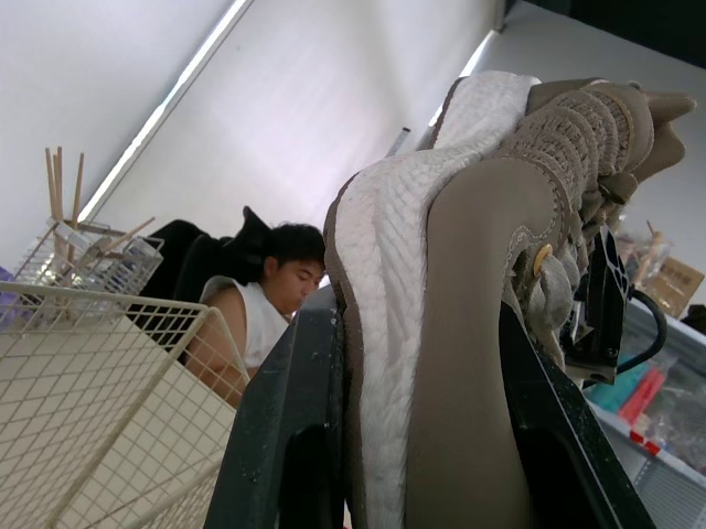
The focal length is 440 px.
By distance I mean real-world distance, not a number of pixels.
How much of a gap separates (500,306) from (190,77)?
1.137 m

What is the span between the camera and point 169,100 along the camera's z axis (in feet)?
3.342

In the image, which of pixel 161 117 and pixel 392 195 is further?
pixel 161 117

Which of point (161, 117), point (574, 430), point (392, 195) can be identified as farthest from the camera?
point (161, 117)

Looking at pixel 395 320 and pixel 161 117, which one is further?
pixel 161 117

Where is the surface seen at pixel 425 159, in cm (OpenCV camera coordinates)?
(1.5, -2.2, 9.3)

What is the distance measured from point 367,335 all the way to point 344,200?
0.029 m

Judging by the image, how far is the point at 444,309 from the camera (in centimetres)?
6.6

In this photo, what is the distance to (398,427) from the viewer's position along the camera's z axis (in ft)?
0.203

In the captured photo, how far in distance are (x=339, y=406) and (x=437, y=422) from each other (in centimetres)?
1.4

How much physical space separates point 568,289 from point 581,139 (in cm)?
3.9

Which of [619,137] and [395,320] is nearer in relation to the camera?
[395,320]

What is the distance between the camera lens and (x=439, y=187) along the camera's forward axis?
0.085 metres

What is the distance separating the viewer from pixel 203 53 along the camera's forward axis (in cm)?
103.1

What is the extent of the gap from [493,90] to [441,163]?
5.7 cm

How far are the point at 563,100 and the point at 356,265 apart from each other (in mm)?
88

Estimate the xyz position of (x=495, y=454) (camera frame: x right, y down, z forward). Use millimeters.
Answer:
(19, 26, 58)

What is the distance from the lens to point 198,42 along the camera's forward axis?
1.026 m

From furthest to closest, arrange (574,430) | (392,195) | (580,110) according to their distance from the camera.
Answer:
(580,110), (392,195), (574,430)

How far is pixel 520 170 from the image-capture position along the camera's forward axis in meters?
0.091

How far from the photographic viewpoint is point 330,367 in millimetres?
62

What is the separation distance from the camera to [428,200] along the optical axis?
0.081 meters

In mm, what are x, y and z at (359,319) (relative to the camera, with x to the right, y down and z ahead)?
(1, 9, 70)
